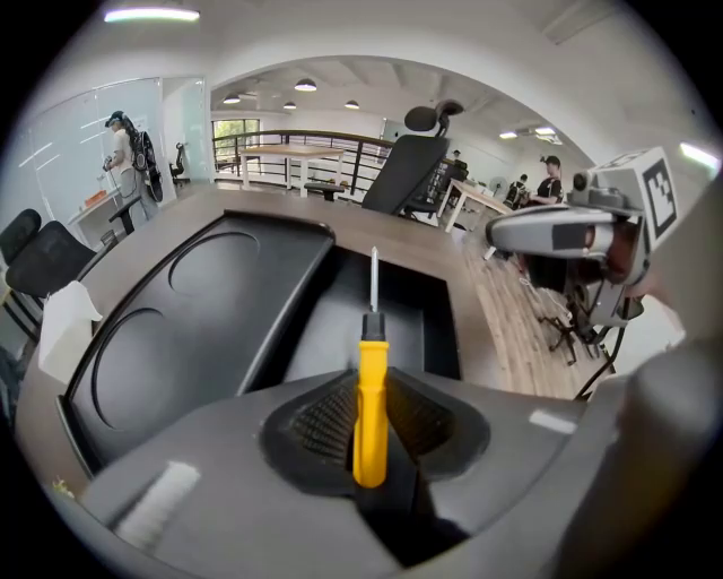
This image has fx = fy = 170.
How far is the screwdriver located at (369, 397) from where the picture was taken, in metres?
0.109
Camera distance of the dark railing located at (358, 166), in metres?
2.147
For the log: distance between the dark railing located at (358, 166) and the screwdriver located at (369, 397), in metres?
2.723
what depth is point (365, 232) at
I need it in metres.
0.324
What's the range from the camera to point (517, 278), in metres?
1.998
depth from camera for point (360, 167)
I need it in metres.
2.233
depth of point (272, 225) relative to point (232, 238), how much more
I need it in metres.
0.022
